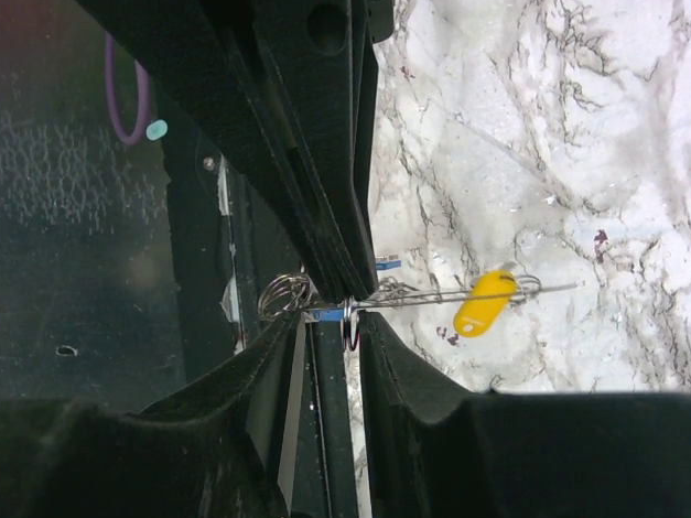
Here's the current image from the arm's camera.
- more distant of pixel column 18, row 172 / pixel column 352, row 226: Pixel column 18, row 172
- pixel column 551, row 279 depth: 0.33 m
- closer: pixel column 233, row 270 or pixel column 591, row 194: Pixel column 591, row 194
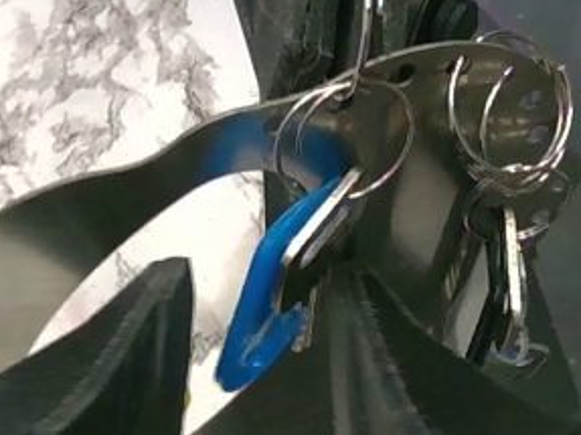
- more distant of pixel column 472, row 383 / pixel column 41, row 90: Pixel column 41, row 90
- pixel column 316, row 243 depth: 0.12 m
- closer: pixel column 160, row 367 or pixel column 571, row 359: Pixel column 160, row 367
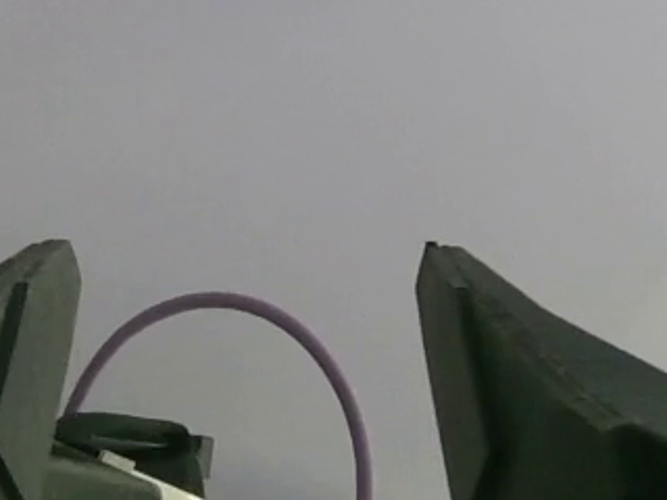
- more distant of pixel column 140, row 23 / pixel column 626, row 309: Pixel column 626, row 309
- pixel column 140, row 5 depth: 0.63 m
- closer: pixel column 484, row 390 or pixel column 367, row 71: Pixel column 484, row 390
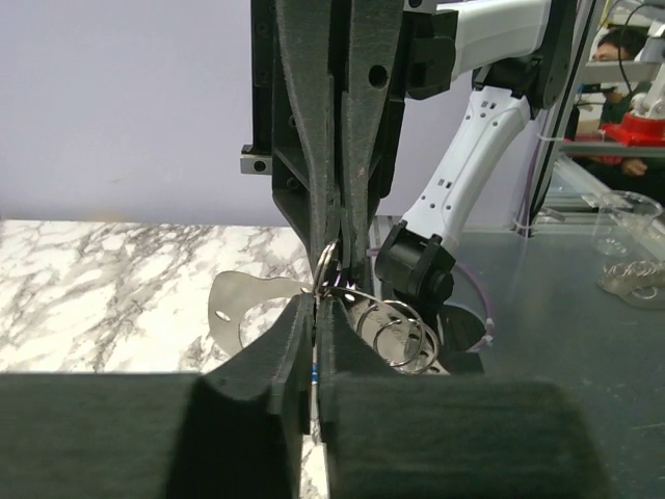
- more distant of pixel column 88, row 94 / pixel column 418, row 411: Pixel column 88, row 94
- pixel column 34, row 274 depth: 0.64 m
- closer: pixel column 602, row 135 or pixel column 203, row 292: Pixel column 203, row 292
